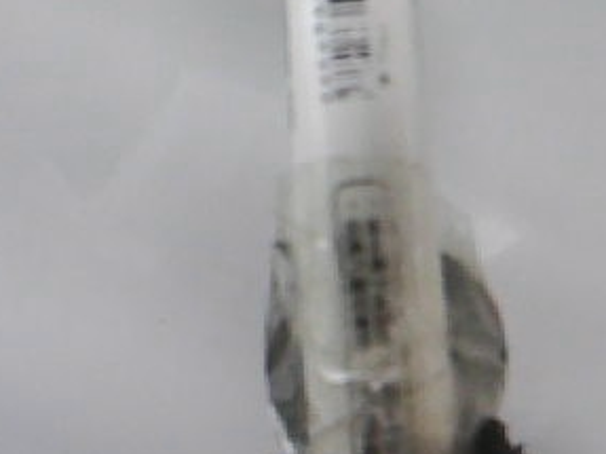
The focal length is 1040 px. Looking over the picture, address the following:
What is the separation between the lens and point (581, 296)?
221 millimetres

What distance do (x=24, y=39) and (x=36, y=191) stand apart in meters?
0.043

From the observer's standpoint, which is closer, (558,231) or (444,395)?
(444,395)

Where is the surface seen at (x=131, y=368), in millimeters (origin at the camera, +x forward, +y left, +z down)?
(300, 48, 40)

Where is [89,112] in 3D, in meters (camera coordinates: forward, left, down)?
(0.253, 0.050, -0.027)

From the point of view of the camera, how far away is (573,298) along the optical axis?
22.2 cm

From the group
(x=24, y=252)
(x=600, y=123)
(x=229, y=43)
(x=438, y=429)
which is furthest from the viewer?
(x=24, y=252)

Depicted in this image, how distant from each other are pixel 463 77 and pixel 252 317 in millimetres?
93

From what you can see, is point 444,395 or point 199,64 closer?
point 444,395

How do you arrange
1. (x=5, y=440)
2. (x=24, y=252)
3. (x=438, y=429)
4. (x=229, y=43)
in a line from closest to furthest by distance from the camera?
(x=438, y=429), (x=229, y=43), (x=24, y=252), (x=5, y=440)

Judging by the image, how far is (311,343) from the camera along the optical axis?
107mm

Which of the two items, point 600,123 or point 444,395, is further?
point 600,123

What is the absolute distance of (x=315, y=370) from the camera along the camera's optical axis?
0.349 ft

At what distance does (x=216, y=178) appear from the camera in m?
0.248

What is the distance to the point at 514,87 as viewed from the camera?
20.1 centimetres

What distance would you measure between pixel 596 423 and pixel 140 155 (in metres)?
0.125

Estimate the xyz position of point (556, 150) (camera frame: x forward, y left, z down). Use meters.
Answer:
(0.205, -0.051, -0.015)

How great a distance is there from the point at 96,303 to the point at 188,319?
0.029 m

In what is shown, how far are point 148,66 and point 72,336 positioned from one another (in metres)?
0.098

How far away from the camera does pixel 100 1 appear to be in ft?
0.768

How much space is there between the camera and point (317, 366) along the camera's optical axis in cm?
10.6

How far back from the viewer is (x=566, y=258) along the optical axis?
217 millimetres
